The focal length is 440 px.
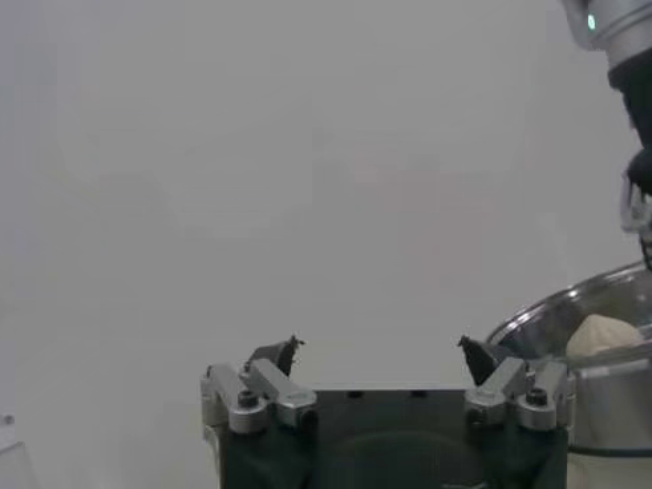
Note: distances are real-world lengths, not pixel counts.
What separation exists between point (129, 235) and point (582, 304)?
2.029ft

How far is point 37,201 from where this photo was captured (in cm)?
65.5

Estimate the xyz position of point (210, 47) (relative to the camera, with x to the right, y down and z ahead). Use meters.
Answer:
(-0.172, -0.296, 0.669)

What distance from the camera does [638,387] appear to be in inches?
10.95

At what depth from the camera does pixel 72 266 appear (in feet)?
2.155

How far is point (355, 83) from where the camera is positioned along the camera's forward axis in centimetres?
68.8

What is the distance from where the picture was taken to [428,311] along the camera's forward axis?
0.685 meters

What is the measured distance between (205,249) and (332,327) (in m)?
0.227

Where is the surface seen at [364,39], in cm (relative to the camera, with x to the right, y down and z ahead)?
(6.2, -32.4, 68.8)

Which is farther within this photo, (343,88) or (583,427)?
(343,88)

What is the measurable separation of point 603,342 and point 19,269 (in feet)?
2.476

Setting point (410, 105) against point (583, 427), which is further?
point (410, 105)

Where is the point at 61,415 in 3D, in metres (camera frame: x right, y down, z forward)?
(-0.382, 0.248, 0.656)

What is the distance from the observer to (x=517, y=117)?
2.269ft

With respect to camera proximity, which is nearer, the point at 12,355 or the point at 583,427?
the point at 583,427

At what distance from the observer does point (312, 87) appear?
685 mm

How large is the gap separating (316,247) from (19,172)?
44.0 cm

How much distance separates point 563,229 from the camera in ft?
2.247

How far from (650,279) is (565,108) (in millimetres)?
348

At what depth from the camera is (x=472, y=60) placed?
691mm

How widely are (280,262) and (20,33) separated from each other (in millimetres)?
490
